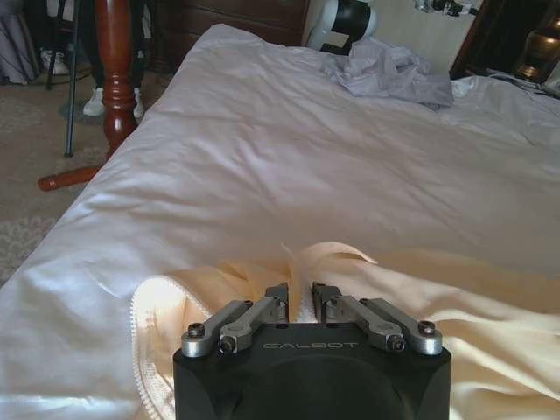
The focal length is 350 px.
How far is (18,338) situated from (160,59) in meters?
2.891

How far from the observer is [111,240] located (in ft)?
1.165

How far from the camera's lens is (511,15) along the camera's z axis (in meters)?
2.971

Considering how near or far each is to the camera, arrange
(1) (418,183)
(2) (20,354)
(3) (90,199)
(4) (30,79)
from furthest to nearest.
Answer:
(4) (30,79)
(1) (418,183)
(3) (90,199)
(2) (20,354)

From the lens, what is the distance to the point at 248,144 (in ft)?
1.919

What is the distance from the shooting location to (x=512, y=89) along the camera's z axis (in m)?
1.308

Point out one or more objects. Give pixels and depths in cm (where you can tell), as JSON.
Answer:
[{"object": "clothes", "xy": [490, 332]}, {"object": "grey garment", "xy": [389, 73], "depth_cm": 103.9}]

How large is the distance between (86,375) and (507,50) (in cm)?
393.4

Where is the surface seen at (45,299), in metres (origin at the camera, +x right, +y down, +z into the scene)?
(-0.207, 0.074, 0.297)

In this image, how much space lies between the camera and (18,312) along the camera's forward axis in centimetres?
28.4

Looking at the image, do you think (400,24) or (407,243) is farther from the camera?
(400,24)

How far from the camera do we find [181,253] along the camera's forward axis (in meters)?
0.360

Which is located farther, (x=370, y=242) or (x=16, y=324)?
(x=370, y=242)

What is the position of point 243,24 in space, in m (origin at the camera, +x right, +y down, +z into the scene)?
(-0.297, -1.475, 2.646)

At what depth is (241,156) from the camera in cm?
55.6

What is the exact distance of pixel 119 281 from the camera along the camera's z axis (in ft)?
1.044

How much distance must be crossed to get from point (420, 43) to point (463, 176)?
3.125 metres

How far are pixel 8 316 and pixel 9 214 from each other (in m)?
1.179
